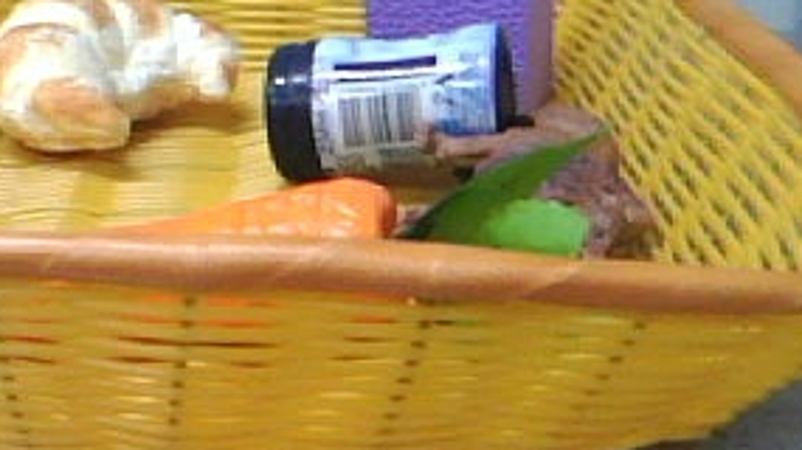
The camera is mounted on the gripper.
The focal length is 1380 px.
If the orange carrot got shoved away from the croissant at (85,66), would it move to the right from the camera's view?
Yes.
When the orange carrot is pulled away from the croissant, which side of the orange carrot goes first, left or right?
Right.
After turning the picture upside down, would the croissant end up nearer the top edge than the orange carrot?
No.
